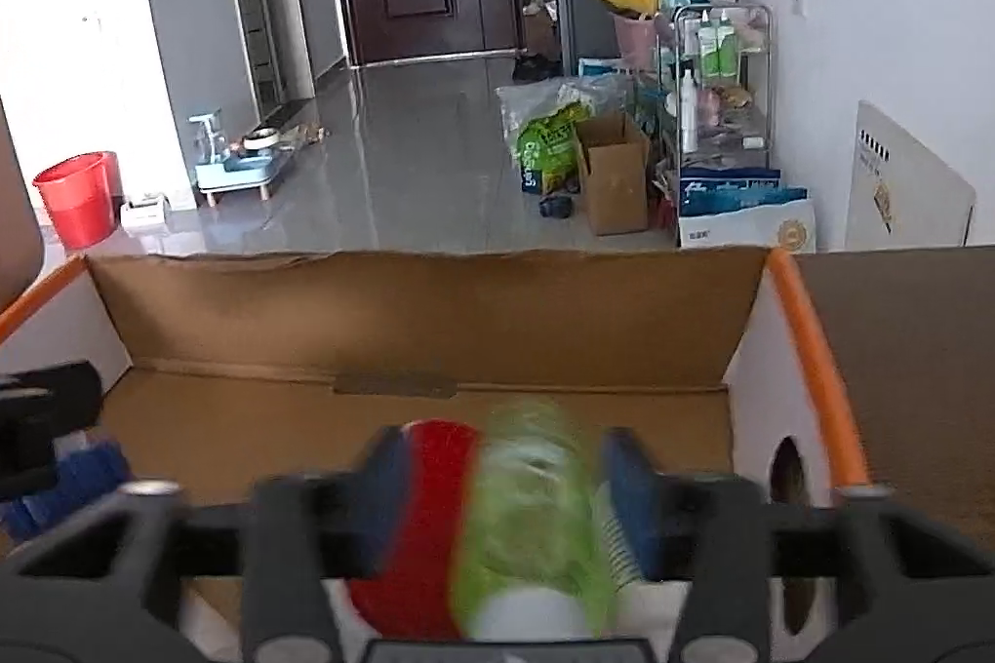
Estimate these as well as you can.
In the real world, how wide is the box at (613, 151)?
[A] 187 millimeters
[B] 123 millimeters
[A]
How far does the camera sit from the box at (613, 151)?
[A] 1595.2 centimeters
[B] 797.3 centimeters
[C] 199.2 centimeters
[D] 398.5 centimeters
[C]
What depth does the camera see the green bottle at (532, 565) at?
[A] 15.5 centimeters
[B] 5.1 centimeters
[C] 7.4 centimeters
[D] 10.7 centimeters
[D]
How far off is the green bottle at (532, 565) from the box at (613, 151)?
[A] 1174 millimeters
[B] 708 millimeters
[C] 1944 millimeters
[C]
